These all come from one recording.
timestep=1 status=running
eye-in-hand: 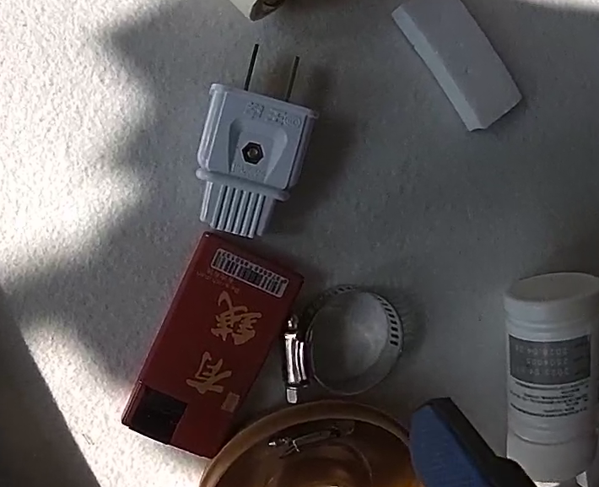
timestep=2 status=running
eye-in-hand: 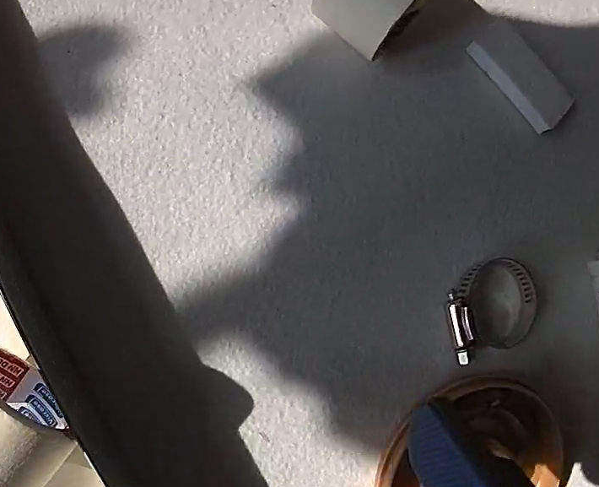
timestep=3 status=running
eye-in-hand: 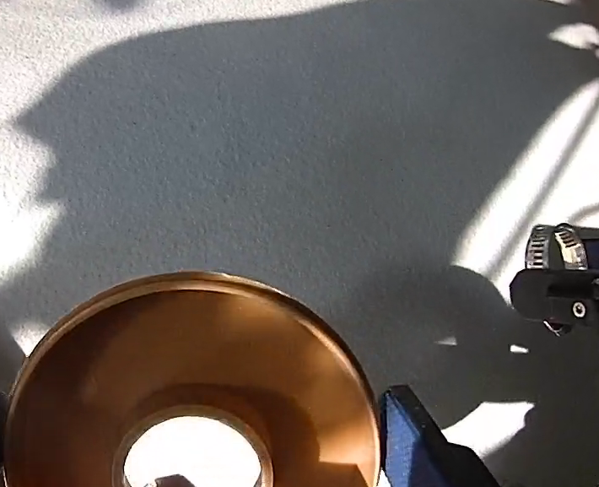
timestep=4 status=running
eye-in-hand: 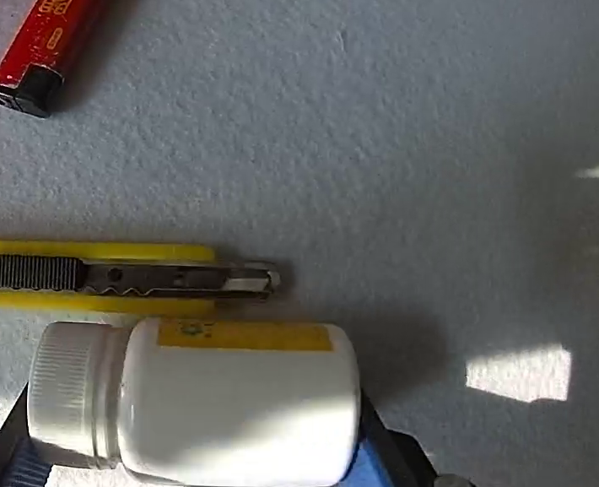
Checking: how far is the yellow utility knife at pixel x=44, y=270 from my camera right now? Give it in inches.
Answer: 4.3 inches.
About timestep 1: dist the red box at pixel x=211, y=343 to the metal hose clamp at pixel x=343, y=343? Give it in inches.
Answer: 1.9 inches.
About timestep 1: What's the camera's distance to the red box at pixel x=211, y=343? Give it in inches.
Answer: 6.6 inches.
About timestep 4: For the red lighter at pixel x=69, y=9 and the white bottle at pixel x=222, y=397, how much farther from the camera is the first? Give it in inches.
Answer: 1.2 inches.
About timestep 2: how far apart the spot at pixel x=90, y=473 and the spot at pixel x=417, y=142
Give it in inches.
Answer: 7.3 inches.
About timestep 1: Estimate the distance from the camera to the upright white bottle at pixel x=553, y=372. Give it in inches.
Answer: 6.4 inches.
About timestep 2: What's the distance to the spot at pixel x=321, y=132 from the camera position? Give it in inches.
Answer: 8.0 inches.
